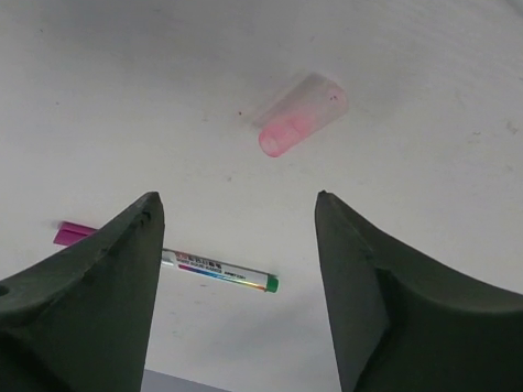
### Along the gripper's pointing direction, how far is the fingertip plane from the pale pink cap @ (302, 115)? A rough figure will do. Spell it out.
Five centimetres

### How far should you strafe to line up with the pale pink cap @ (302, 115)? A rough figure will do. Spell it out.
Two centimetres right

